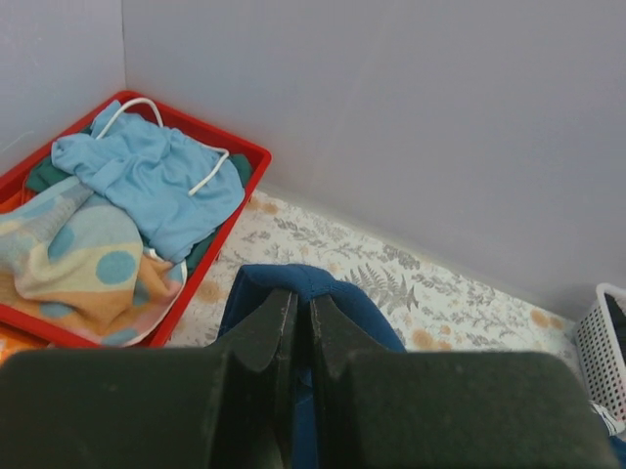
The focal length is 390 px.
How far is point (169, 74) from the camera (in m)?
0.64
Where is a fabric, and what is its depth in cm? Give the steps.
Position in the image: (76, 271)
Edge pixels: (43, 320), (121, 211)
Span in the image = √((121 − 43)² + (320 − 211)²) = 134 px
Actual span ≈ 15.3 cm
Depth = focal length × actual span / span in the image = 390 × 15.3 / 134 = 44.5 cm
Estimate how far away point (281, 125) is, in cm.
66.0
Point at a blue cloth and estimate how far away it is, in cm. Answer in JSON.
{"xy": [144, 166], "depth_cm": 55.5}
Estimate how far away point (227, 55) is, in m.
0.60
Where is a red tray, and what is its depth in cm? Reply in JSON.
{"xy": [211, 134], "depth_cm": 68.3}
